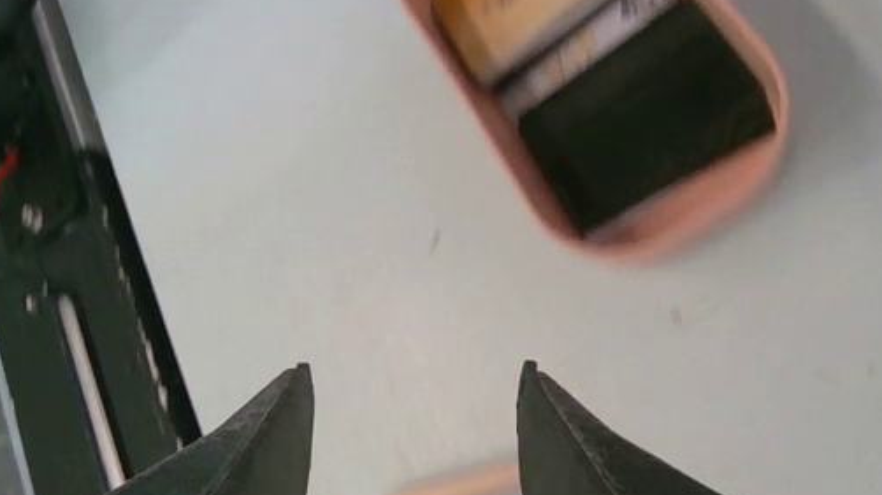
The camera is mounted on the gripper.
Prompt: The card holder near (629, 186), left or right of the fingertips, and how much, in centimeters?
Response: 8.7 cm to the right.

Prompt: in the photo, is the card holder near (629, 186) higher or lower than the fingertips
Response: Higher.

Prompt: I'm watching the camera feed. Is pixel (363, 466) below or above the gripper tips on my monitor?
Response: Below.

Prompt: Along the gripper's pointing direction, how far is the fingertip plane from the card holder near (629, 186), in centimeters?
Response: Approx. 14.8 cm.

